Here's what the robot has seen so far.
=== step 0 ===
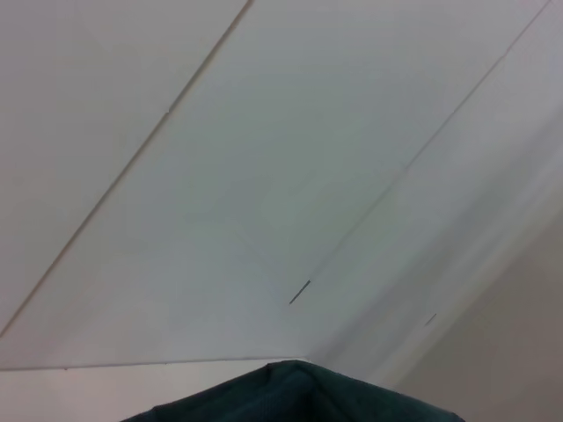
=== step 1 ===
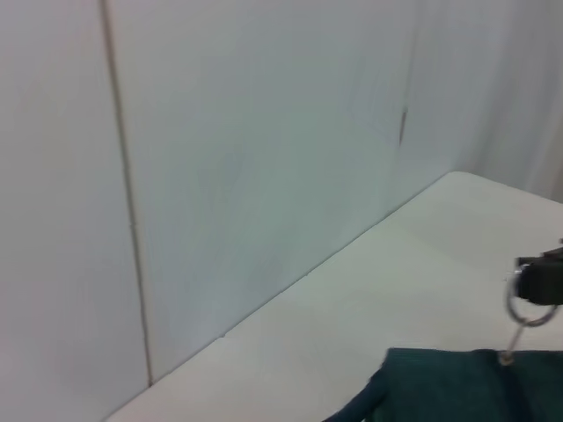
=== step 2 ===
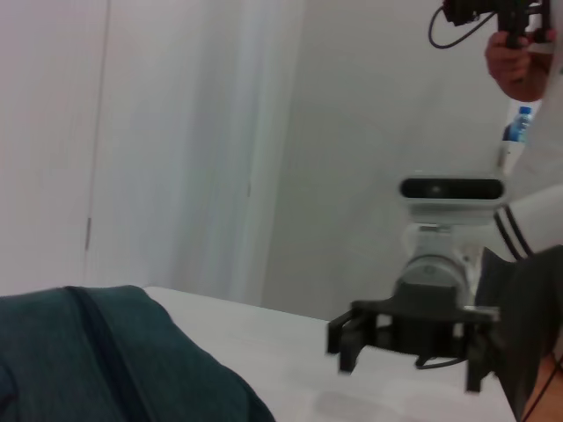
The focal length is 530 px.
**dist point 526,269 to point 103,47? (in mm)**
853 mm.

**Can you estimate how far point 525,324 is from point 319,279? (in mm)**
873 mm.

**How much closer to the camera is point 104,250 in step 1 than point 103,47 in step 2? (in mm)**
326 mm.

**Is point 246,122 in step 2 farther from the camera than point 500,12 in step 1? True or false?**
True.

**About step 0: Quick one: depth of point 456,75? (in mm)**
592 mm.

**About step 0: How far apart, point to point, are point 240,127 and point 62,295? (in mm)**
189 mm.

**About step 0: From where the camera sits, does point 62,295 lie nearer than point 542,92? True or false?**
True.

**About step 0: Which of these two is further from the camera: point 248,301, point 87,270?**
Point 248,301.

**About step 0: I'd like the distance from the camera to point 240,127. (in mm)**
418 mm.

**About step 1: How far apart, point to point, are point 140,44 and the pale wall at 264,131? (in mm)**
140 mm.

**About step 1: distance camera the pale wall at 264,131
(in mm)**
428 mm.

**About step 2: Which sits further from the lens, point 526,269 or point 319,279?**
Point 319,279.

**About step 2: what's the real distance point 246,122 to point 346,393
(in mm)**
820 mm.

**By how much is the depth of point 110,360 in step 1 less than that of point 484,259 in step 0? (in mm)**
941 mm.

